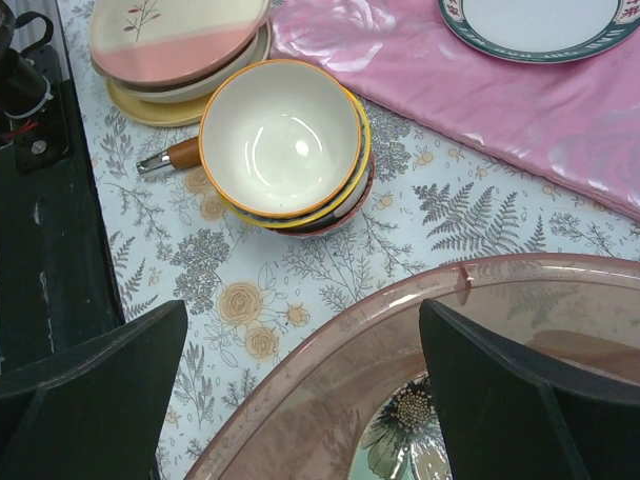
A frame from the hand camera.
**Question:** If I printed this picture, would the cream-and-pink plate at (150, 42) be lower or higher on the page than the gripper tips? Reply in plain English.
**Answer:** In the picture, the cream-and-pink plate at (150, 42) appears higher than the gripper tips.

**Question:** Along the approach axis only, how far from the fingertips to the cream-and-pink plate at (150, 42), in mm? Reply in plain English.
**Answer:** The forward offset of the cream-and-pink plate at (150, 42) from the gripper's fingertips along the tool axis is 378 mm.

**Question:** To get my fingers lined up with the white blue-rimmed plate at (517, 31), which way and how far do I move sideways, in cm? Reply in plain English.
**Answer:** The horizontal offset in the image from the tool tip to the white blue-rimmed plate at (517, 31) is 21 cm right.

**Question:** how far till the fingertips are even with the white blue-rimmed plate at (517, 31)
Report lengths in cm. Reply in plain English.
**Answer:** Moving straight along its axis, the tool tip reaches the level of the white blue-rimmed plate at (517, 31) after 36 cm.

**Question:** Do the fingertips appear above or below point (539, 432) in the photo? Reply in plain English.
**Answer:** In the photo, the fingertips are above point (539, 432).

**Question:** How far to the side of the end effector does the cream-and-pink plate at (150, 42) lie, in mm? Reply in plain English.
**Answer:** The side-to-side move that centers the gripper on the cream-and-pink plate at (150, 42) is 168 mm left.

